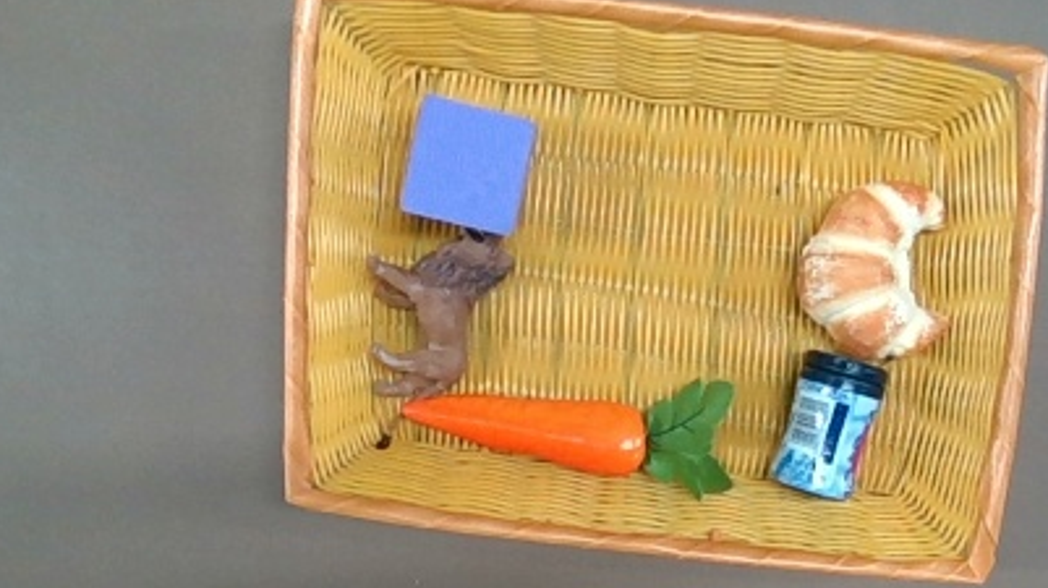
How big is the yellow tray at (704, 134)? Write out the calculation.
Actual size ≈ 39.3 cm
Opposite edges: (289, 239), (1027, 319)
Size in the image = √((1027 - 289)² + (319 - 239)²) = 742 px
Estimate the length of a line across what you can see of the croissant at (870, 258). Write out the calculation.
Actual size ≈ 9.5 cm
Opposite edges: (867, 187), (875, 359)
Size in the image = √((875 - 867)² + (359 - 187)²) = 172 px
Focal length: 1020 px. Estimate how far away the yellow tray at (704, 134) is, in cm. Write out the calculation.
Distance from the camera = focal length · actual size / size in the image = 1020 · 39.3 / 742 = 54.0 cm
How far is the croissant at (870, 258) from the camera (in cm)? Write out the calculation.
Distance from the camera = focal length · actual size / size in the image = 1020 · 9.5 / 172 = 56.3 cm
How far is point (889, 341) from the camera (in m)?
0.559
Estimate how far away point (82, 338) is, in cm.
60.1
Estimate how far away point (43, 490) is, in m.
0.610
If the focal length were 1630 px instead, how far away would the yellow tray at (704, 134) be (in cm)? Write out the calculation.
Distance from the camera = focal length · actual size / size in the image = 1630 · 39.3 / 742 = 86.3 cm
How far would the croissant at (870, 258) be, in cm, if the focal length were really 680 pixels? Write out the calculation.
Distance from the camera = focal length · actual size / size in the image = 680 · 9.5 / 172 = 37.6 cm
